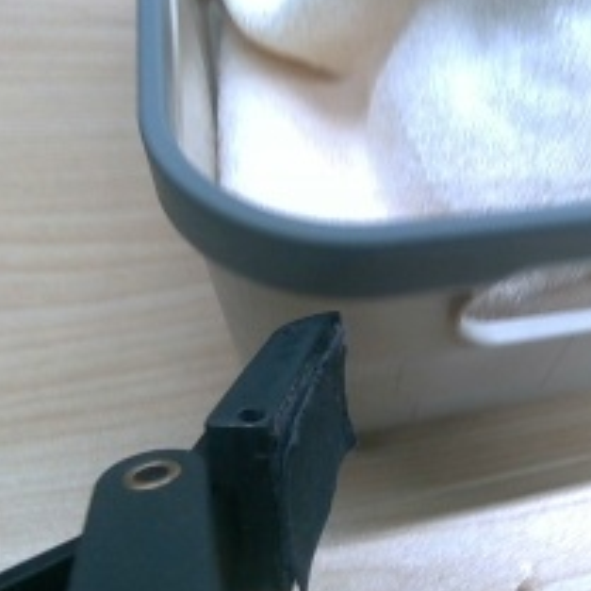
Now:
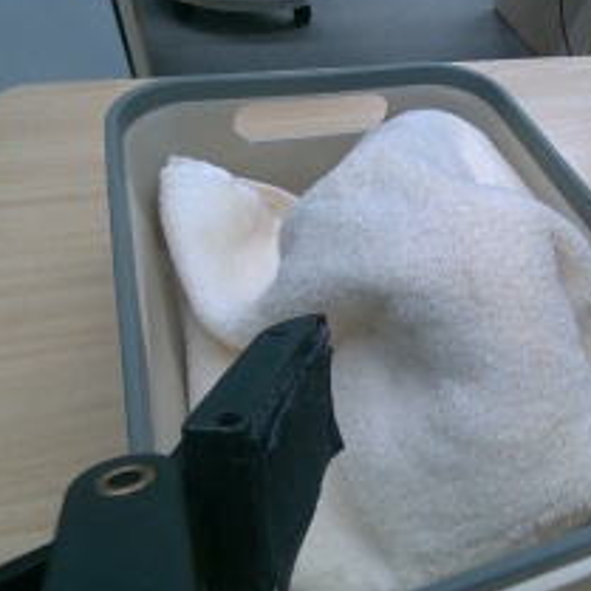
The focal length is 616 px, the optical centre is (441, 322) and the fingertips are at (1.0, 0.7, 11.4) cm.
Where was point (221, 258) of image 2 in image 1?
out of view
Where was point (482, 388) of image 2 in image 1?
out of view
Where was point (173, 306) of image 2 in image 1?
[203, 0]
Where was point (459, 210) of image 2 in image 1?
out of view
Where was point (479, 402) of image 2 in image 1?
out of view
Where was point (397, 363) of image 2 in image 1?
[489, 12]
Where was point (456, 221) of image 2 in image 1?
out of view
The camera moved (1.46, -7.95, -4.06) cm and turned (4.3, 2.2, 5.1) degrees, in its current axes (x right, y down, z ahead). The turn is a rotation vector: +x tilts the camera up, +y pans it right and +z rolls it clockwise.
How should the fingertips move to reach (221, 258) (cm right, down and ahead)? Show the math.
Same point in image 1: out of view, so can't triangulate
Depth by eye ≈ 27.4 cm
Right of the camera = (x - centre x) · depth / focal length = (221 - 441) · 27.4 / 616 = -9.8 cm
Down from the camera = (y - centre y) · depth / focal length = (258 - 322) · 27.4 / 616 = -2.8 cm
From the fingertips = (right, down, depth) - fingertips = (-9.8, -2.8, 27.4) - (1.0, 0.7, 11.4) = (-10.8, -3.5, 16.0) cm
Would the fingertips close on that exact spot? no
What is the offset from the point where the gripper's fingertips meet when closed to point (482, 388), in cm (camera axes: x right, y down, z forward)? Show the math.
Same point in image 1: out of view, so can't triangulate
Depth by eye ≈ 18.1 cm
Right of the camera = (x - centre x) · depth / focal length = (482 - 441) · 18.1 / 616 = 1.2 cm
Down from the camera = (y - centre y) · depth / focal length = (388 - 322) · 18.1 / 616 = 1.9 cm
From the fingertips = (right, down, depth) - fingertips = (1.2, 1.9, 18.1) - (1.0, 0.7, 11.4) = (0.2, 1.2, 6.7) cm
Would the fingertips close on that exact spot? no
